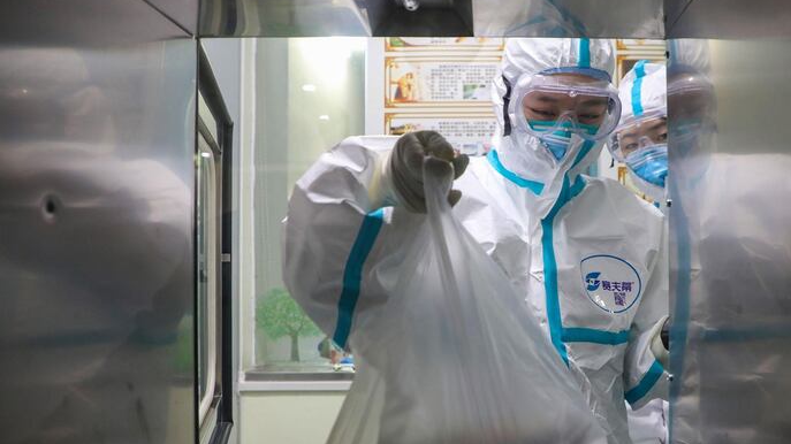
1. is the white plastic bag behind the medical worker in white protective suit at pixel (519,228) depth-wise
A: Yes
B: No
B
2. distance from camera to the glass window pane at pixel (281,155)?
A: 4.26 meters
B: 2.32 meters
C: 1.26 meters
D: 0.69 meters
B
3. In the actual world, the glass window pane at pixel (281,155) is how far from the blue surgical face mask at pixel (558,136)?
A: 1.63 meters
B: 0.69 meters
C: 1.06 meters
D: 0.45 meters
C
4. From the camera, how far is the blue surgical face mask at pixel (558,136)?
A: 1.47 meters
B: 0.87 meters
A
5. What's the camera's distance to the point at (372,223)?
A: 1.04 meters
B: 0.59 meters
A
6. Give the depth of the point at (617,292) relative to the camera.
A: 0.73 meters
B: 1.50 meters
B
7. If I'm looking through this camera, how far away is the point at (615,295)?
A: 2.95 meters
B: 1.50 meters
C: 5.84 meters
B
